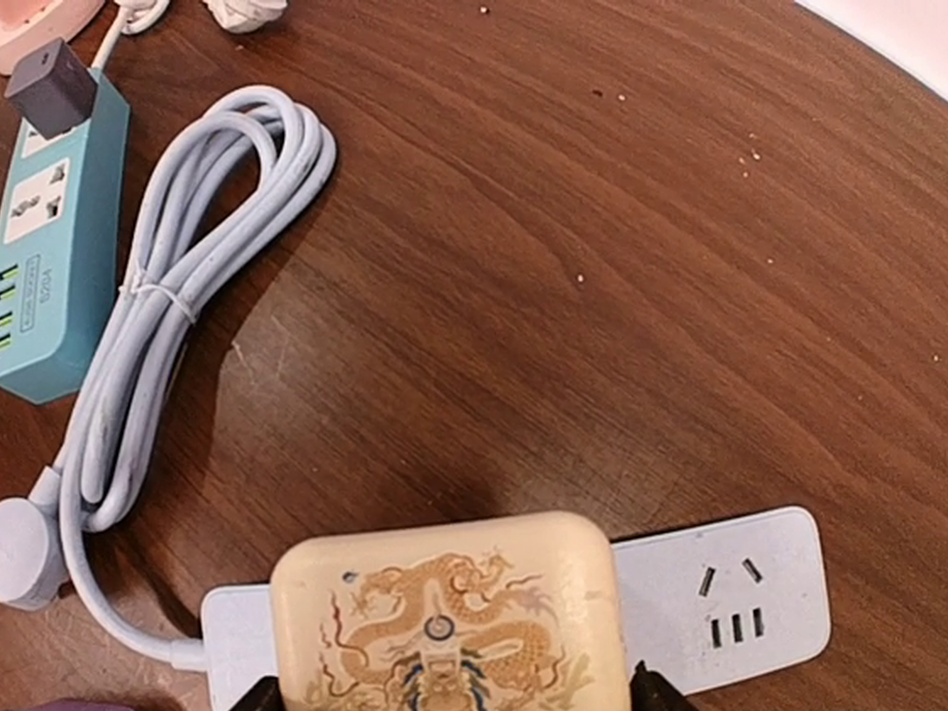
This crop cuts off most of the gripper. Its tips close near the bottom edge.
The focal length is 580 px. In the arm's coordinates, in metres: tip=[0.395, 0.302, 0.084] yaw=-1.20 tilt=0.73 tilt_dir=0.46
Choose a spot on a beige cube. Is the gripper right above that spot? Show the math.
Beige cube: pixel (451, 652)
Where the gripper would land: (459, 710)
Offset right in the image ≈ 0.000 m
Offset up in the image ≈ 0.013 m
Image right, in the arm's axes = (cos(yaw), sin(yaw)) = (cos(-1.20), sin(-1.20)) = (0.362, -0.932)
Image up, in the arm's axes = (-sin(yaw), cos(yaw)) = (0.932, 0.362)
Move = offset right × image right + offset up × image up = 0.000 × (0.362, -0.932) + 0.013 × (0.932, 0.362) = (0.012, 0.005) m
New position = tip + move = (0.395, 0.302) + (0.012, 0.005) = (0.407, 0.307) m
Length of the move = √(0.012² + 0.005²) = 0.013 m
Lined up (within 0.02 m)? 0.013 < 0.02, so yes
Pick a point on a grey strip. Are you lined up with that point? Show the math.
Grey strip: pixel (730, 603)
Where the gripper would land: (459, 710)
Offset right in the image ≈ 0.067 m
Offset up in the image ≈ 0.013 m
Image right, in the arm's axes = (cos(yaw), sin(yaw)) = (cos(-1.20), sin(-1.20)) = (0.362, -0.932)
Image up, in the arm's axes = (-sin(yaw), cos(yaw)) = (0.932, 0.362)
Move = offset right × image right + offset up × image up = 0.067 × (0.362, -0.932) + 0.013 × (0.932, 0.362) = (0.036, -0.058) m
New position = tip + move = (0.395, 0.302) + (0.036, -0.058) = (0.431, 0.244) m
Length of the move = √(0.036² + (-0.058)²) = 0.068 m
Lined up (within 0.02 m)? 0.068 ≥ 0.02, so no
